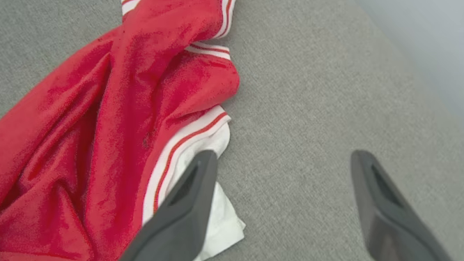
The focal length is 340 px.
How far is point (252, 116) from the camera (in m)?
0.30
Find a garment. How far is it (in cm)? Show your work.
Pixel: (12, 241)
Endpoints: (19, 101), (144, 192)
Apparent size = √((144 − 19)² + (192 − 101)²) = 155 px
True size ≈ 10.3 cm
Depth = focal length × true size / apparent size = 340 × 10.3 / 155 = 22.6 cm
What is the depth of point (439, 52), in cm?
53.5
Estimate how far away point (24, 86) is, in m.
0.26
